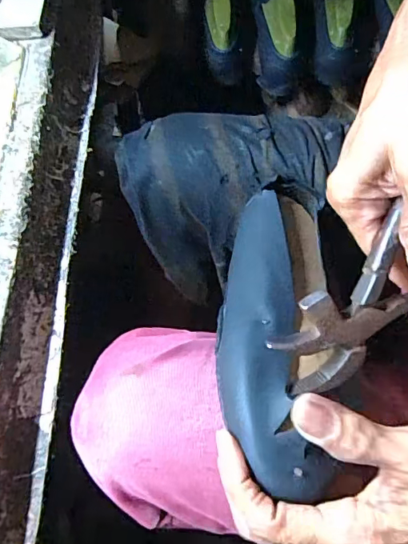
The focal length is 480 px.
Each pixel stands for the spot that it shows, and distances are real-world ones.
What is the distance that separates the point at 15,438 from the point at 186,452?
0.154m

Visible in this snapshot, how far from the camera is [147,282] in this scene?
924 mm

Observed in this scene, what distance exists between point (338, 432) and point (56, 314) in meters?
0.276

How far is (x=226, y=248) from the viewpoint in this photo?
524 millimetres

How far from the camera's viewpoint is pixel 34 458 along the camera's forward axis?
415 mm

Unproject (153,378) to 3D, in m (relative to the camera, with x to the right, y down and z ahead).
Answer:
(-0.038, 0.072, 0.365)

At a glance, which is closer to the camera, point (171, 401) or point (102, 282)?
point (171, 401)

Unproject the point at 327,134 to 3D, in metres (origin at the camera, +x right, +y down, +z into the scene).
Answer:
(0.119, -0.138, 0.453)

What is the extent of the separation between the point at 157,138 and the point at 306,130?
0.493 feet

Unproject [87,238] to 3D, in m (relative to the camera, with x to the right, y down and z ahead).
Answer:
(-0.224, -0.073, 0.901)

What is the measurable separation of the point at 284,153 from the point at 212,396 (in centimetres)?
23.0

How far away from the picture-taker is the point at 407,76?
25.0 centimetres

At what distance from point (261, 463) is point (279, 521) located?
0.091 feet

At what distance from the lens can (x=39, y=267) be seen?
0.443 metres

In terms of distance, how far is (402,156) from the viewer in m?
0.253

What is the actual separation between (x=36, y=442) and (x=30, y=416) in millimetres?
21

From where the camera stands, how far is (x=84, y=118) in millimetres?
489

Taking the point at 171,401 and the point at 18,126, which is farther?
the point at 18,126

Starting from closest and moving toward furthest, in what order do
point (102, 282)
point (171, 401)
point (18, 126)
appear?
point (171, 401) < point (18, 126) < point (102, 282)

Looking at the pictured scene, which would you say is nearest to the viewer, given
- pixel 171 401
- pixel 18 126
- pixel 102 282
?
pixel 171 401

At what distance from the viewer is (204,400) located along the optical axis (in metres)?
0.360

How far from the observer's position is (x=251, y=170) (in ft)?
1.477
